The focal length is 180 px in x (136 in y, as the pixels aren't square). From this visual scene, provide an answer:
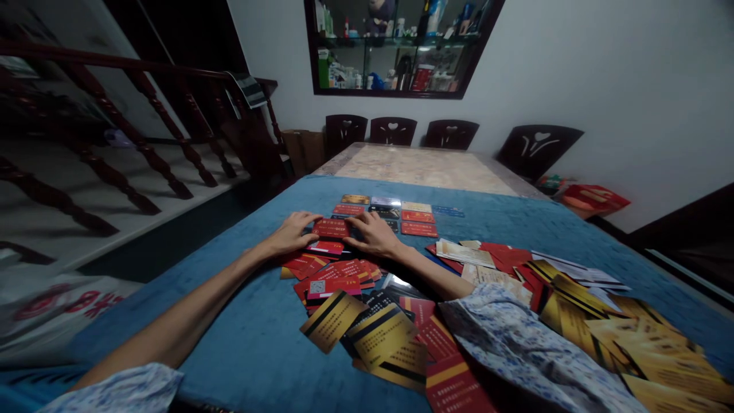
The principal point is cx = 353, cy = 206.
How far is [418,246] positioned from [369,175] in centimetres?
47.8

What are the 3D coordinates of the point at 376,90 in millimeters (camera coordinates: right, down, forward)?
(205, -1381, 1614)

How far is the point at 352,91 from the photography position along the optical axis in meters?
1.661

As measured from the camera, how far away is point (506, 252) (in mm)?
398

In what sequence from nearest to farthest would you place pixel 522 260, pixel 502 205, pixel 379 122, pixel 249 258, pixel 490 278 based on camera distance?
pixel 249 258 → pixel 490 278 → pixel 522 260 → pixel 502 205 → pixel 379 122

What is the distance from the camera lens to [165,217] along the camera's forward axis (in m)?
1.087

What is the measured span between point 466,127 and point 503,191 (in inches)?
49.61

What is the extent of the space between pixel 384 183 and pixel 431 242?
37.1cm

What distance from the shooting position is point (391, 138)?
1.680 m

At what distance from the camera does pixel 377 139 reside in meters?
1.681

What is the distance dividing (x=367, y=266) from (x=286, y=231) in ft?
0.569

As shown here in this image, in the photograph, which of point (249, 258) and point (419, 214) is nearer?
point (249, 258)

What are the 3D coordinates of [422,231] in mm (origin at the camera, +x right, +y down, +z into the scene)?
(172, 80, 448)

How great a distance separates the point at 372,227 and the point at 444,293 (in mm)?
175

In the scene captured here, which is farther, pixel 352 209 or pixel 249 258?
pixel 352 209

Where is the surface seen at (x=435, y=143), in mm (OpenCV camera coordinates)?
(755, -769, 1658)

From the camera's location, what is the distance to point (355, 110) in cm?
172.1

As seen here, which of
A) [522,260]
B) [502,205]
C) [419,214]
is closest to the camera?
[522,260]

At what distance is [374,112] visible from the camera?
1606 millimetres

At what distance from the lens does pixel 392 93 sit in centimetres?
160.5

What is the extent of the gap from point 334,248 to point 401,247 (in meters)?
0.139

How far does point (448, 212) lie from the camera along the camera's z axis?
538 millimetres
